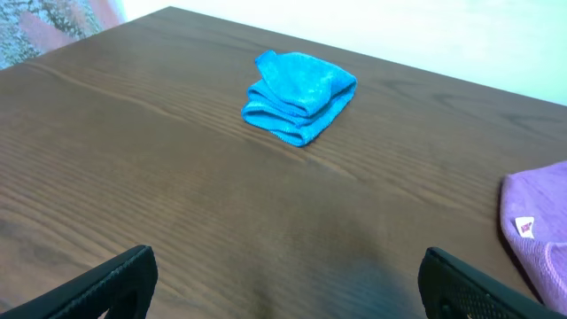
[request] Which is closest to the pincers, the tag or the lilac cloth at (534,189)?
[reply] The tag, it's closer.
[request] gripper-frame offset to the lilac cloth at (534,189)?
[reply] You'd move 11.4 inches to the right, 4.1 inches down and 8.4 inches forward.
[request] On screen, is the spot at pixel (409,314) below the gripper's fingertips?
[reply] Yes.
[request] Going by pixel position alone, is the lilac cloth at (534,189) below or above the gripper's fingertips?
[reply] The lilac cloth at (534,189) appears above the gripper's fingertips in the shot.
